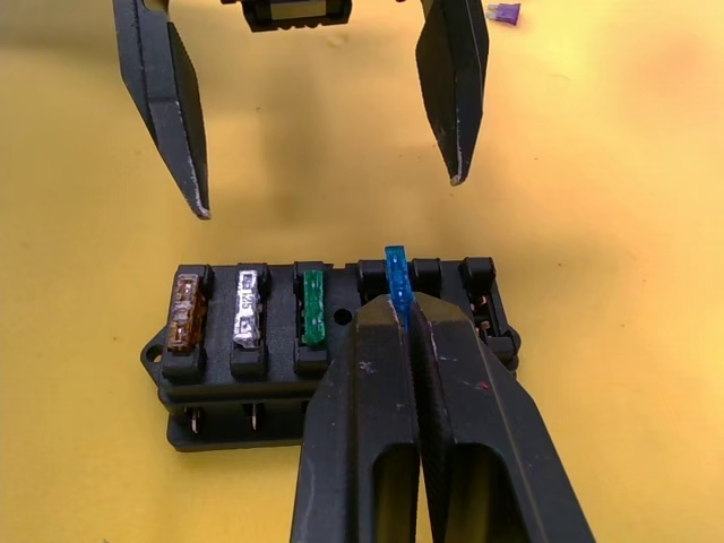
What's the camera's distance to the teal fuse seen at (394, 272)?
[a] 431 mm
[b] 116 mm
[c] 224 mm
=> [b] 116 mm
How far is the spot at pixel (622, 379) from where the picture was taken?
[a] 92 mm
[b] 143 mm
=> [b] 143 mm
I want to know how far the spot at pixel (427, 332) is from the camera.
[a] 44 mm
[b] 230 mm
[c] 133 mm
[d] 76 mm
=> [d] 76 mm
